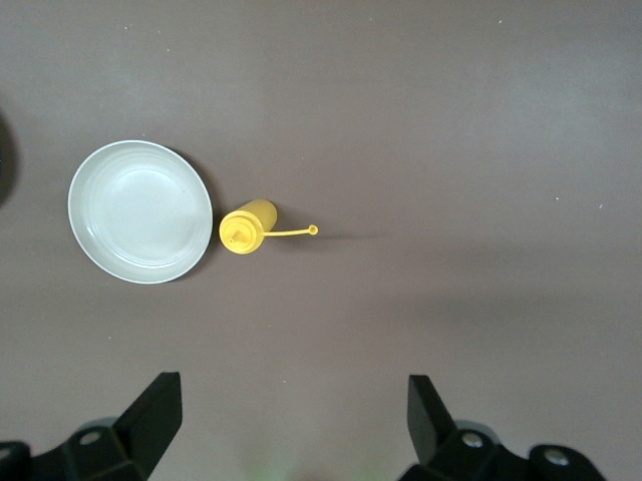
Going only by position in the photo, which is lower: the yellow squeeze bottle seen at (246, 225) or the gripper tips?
The gripper tips.
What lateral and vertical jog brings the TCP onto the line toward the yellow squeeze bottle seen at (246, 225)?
Left 6.7 cm, then up 4.8 cm.
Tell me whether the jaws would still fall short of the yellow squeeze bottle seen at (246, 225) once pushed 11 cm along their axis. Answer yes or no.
Yes.
